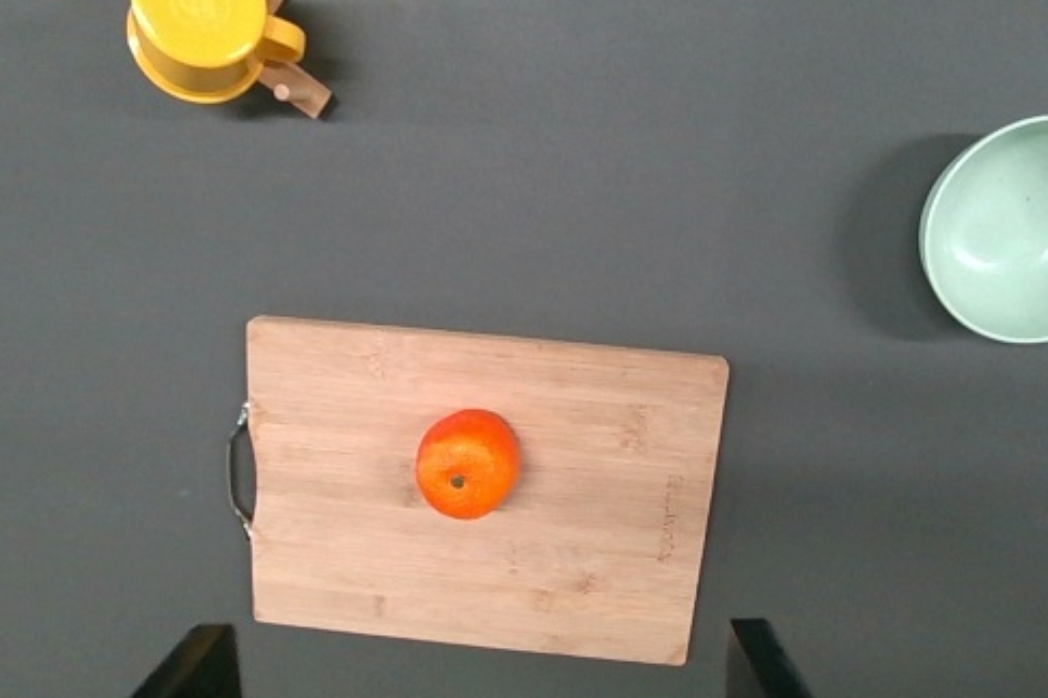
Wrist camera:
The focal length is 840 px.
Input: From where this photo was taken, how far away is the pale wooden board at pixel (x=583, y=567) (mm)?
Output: 605 millimeters or so.
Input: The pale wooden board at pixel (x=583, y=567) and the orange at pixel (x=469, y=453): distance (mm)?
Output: I'd say 143 millimeters.
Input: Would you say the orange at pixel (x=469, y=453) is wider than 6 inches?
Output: no
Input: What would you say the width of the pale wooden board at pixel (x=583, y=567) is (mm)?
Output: It measures about 323 millimeters.
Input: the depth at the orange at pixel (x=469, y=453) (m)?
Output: The depth is 0.525 meters.
